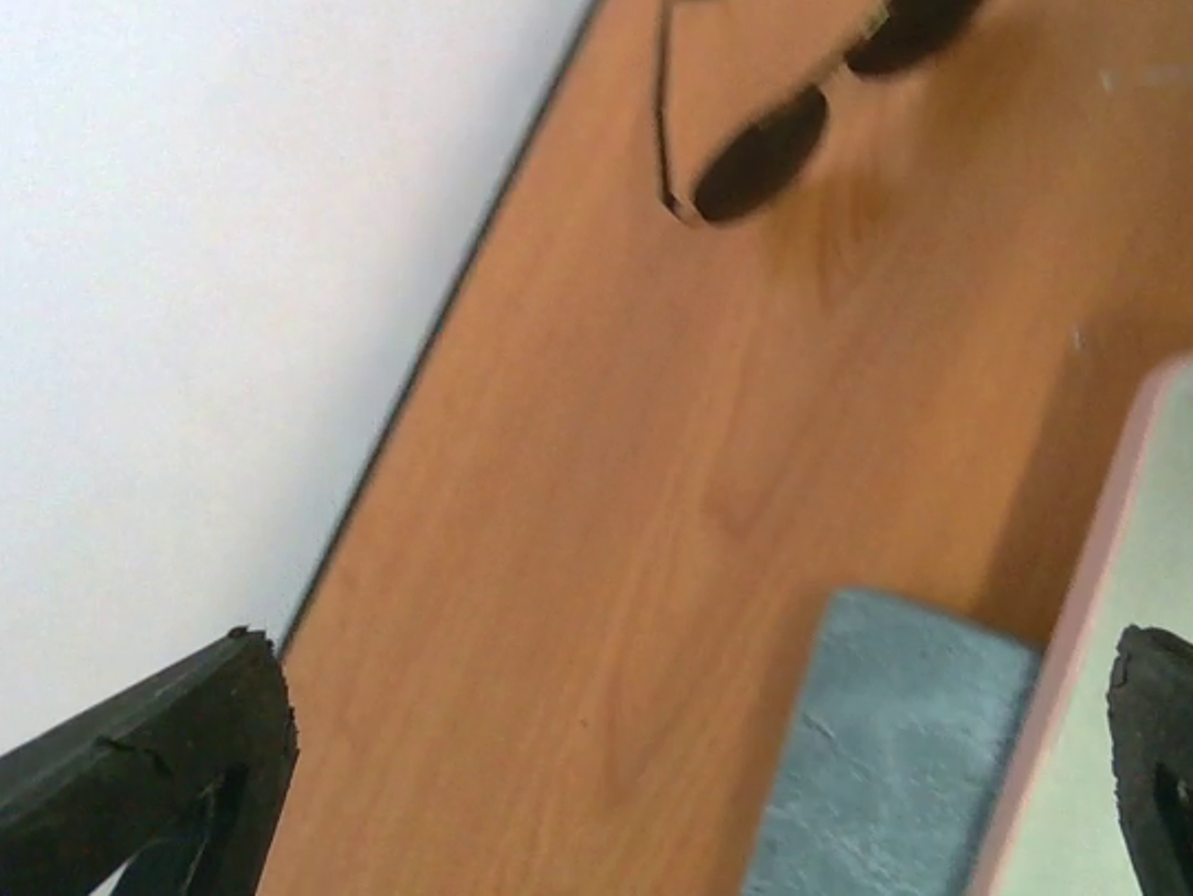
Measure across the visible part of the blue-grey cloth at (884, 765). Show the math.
True size ≈ 5.7 cm
Edges: (789, 737), (994, 798)
Apparent size = √((994 − 789)² + (798 − 737)²) = 214 px
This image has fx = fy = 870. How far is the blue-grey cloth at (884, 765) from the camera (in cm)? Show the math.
Depth = focal length × true size ÷ apparent size = 870 × 5.7 ÷ 214 = 23.2 cm
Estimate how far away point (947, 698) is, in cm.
22.7
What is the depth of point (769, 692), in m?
0.29
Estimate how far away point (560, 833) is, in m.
0.32
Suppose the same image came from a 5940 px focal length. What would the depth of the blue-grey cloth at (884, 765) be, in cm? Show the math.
Depth = focal length × true size ÷ apparent size = 5940 × 5.7 ÷ 214 = 158.2 cm
